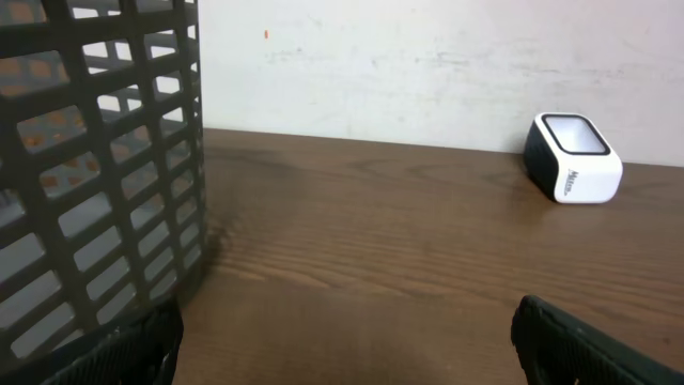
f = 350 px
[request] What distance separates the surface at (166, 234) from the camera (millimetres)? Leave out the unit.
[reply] 234
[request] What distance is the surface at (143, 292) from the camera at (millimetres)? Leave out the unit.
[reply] 227
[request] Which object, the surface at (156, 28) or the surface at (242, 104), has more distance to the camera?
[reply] surface at (242, 104)
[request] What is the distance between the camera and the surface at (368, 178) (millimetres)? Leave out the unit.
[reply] 502
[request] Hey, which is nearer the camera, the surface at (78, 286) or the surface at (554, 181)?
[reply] surface at (78, 286)
